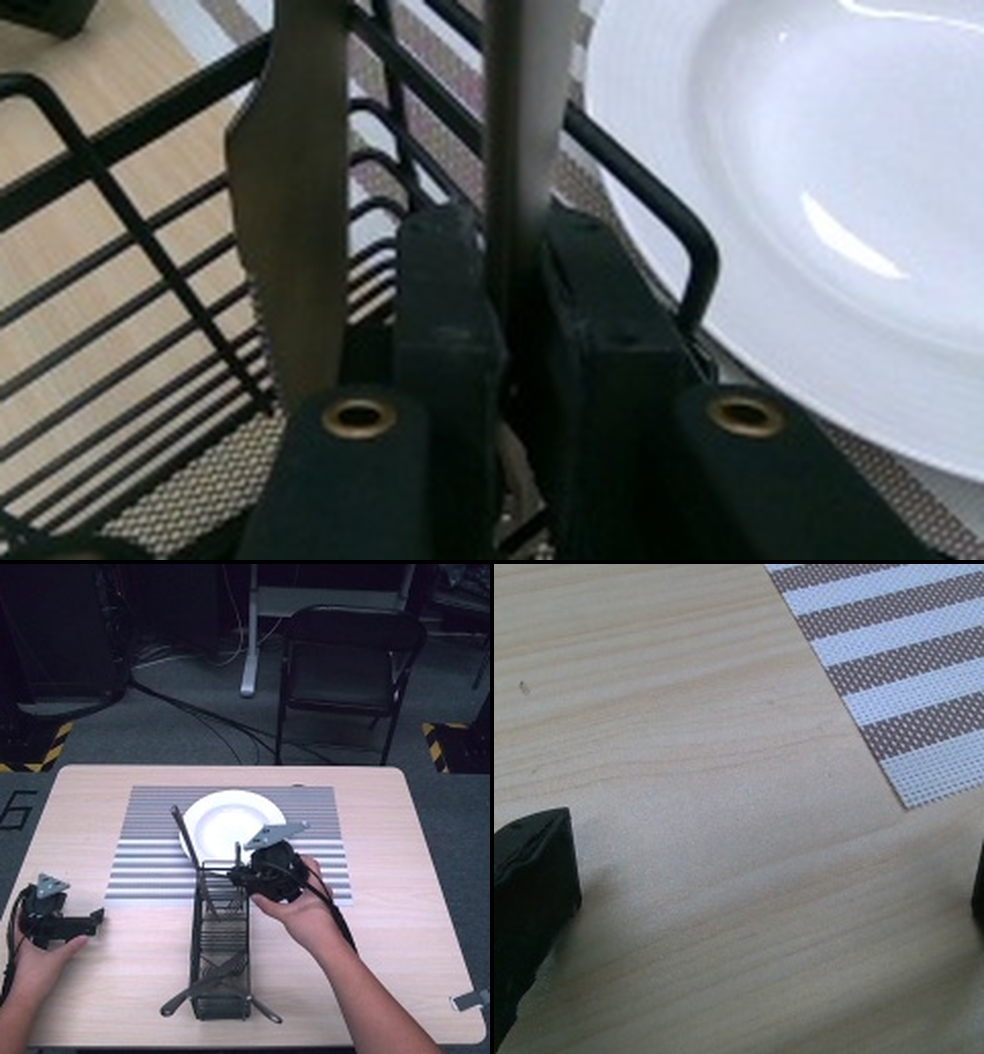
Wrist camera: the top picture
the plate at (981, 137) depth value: 27 centimeters
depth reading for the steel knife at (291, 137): 12 centimeters
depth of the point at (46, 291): 12 centimeters
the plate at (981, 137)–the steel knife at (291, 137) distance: 23 centimeters
